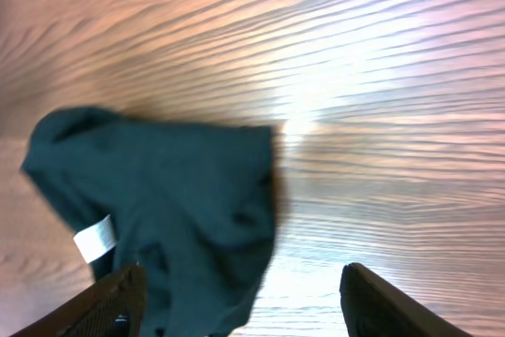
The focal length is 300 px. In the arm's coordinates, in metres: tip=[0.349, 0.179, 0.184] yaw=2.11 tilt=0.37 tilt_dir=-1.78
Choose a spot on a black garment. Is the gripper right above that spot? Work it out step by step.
Black garment: pixel (177, 177)
Spot straight below the gripper: (300, 168)
Gap right in the image ≈ -0.094 m
Gap up in the image ≈ -0.001 m
Image right, in the arm's axes = (cos(yaw), sin(yaw)) = (cos(2.11), sin(2.11)) = (-0.513, 0.858)
Image up, in the arm's axes = (-sin(yaw), cos(yaw)) = (-0.858, -0.513)
Move = gap right · image right + gap up · image up = -0.094 · (-0.513, 0.858) + (-0.001) · (-0.858, -0.513) = (0.049, -0.080) m
New position = tip + move = (0.349, 0.179) + (0.049, -0.080) = (0.398, 0.099) m
Length of the move = √(0.049² + (-0.080)²) = 0.094 m
Lined up (within 0.02 m)? 0.094 ≥ 0.02, so no
